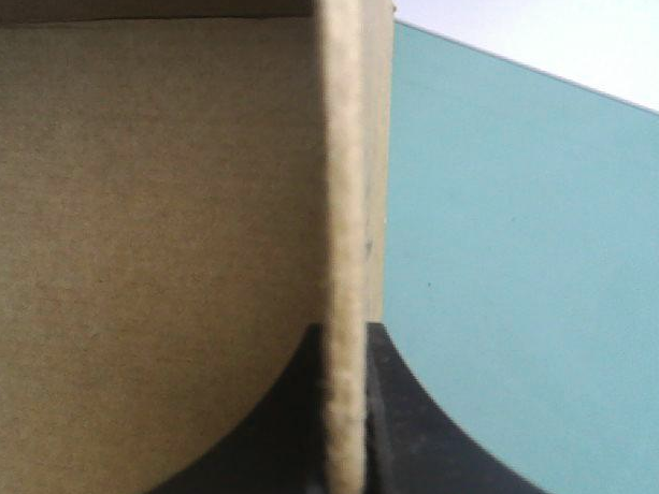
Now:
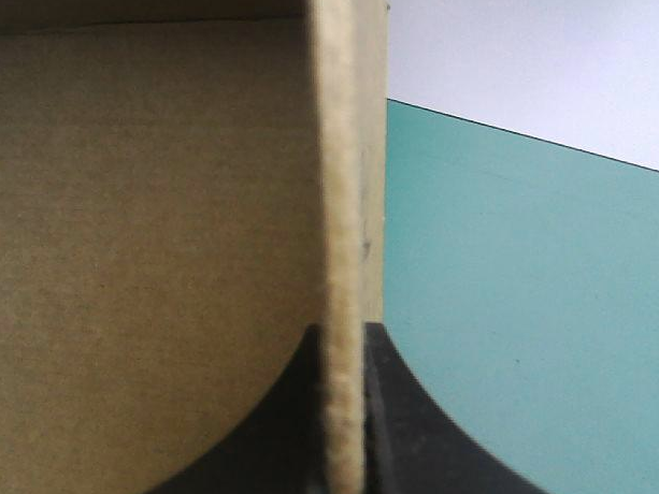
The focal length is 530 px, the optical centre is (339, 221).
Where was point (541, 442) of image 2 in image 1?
[440, 365]
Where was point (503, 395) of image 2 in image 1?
[406, 320]
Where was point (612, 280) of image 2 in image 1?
[519, 206]
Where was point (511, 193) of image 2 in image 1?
[427, 113]
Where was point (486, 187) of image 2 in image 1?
[402, 106]
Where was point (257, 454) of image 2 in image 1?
on the gripper
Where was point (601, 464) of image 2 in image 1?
[496, 384]
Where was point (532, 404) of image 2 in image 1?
[434, 328]
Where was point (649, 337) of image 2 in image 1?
[550, 262]
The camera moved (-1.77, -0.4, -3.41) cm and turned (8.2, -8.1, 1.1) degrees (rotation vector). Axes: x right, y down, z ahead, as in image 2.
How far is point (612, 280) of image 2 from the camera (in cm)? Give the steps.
Match in image 1: (519, 206)
Lens distortion: small
Corrected for the turn = (519, 206) rotated by (-8.2, 8.1, -1.1) degrees = (609, 279)
Parallax in x = 609 - 612 = -3 px, too small to triangulate
Estimated depth ≈ 44.3 cm
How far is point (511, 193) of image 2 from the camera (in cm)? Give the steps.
Match in image 1: (427, 113)
Lens distortion: small
Corrected for the turn = (427, 113) rotated by (-8.2, 8.1, -1.1) degrees = (503, 186)
Parallax in x = 503 - 511 = -8 px, too small to triangulate
Estimated depth ≈ 48.8 cm
